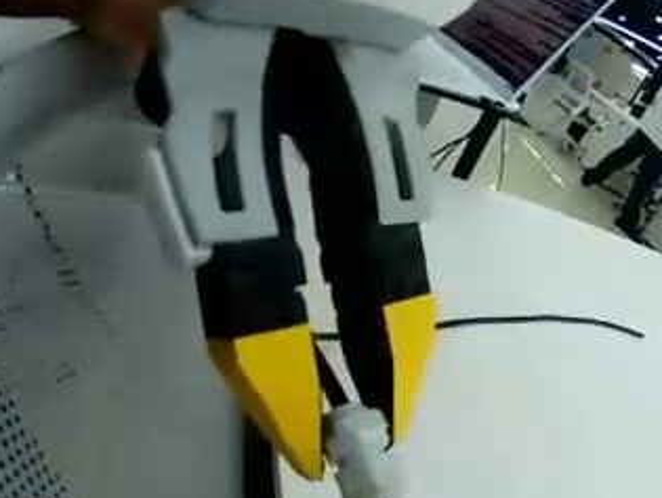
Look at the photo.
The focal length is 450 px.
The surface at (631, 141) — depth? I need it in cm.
Depth: 335.4 centimeters.

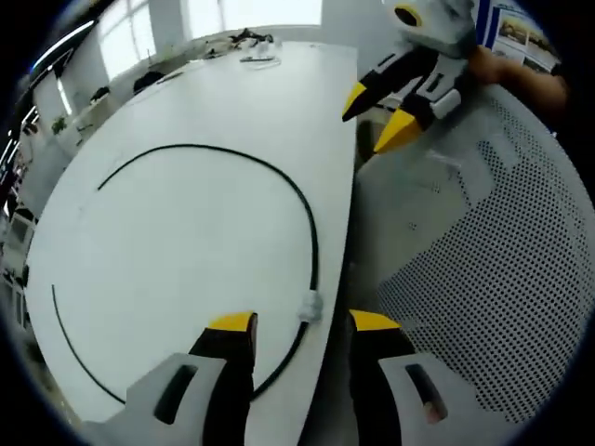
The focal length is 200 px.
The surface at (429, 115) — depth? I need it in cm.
Depth: 11.7 centimeters.

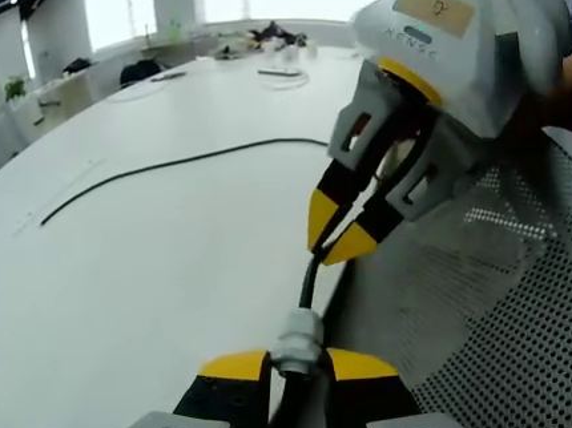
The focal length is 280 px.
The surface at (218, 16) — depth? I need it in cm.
Depth: 218.0 centimeters.

